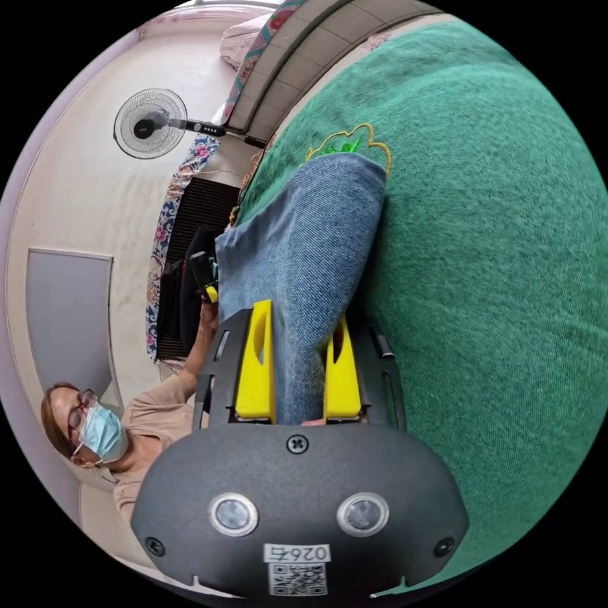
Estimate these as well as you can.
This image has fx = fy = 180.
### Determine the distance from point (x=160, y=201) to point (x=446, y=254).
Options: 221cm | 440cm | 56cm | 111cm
221cm

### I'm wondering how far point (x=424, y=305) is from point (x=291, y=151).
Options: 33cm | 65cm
65cm

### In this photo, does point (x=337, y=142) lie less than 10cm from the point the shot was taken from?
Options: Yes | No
No

